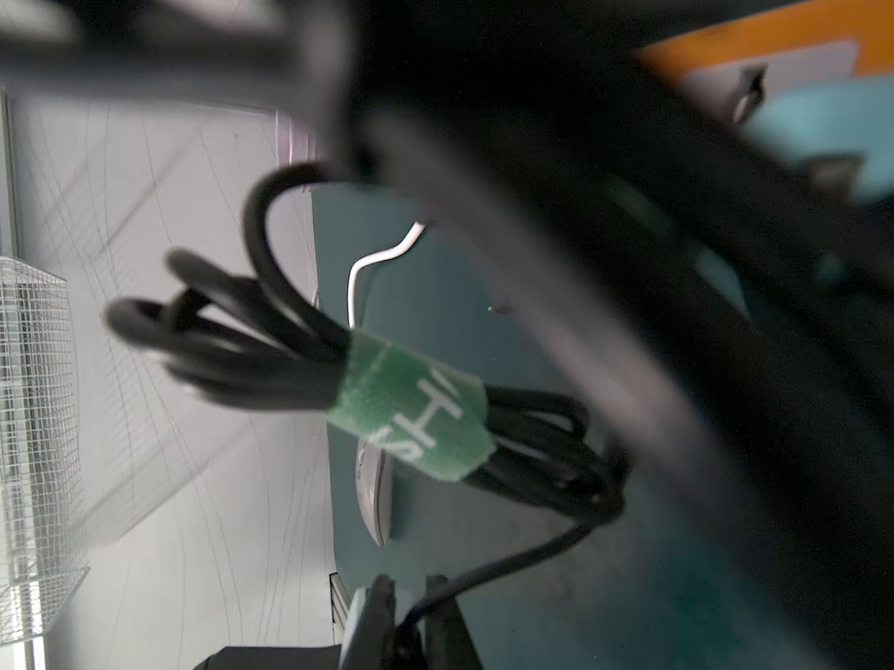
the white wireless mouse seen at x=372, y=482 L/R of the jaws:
left
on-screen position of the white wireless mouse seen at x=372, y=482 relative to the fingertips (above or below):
above
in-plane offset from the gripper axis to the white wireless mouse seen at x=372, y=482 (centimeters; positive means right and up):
-3.0, -17.1
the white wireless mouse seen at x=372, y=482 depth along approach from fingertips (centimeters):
23.1
